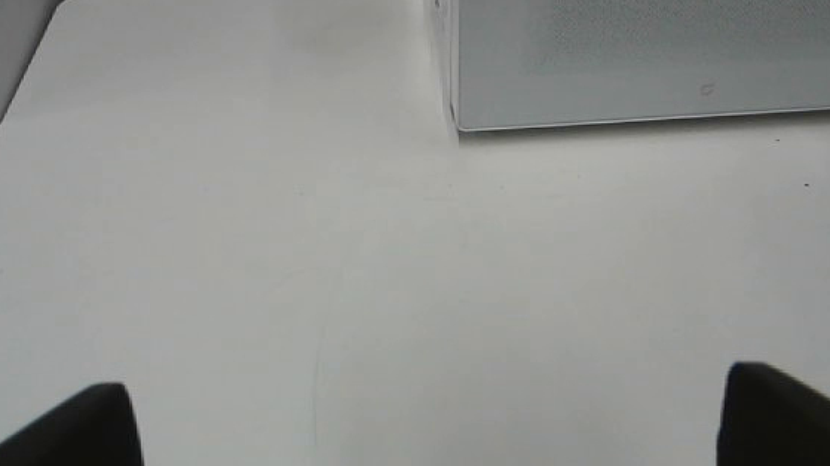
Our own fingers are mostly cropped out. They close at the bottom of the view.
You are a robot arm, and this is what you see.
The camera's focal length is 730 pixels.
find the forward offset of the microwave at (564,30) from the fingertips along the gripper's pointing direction 38.5 centimetres
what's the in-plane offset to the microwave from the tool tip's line 9.0 centimetres right and 4.2 centimetres up
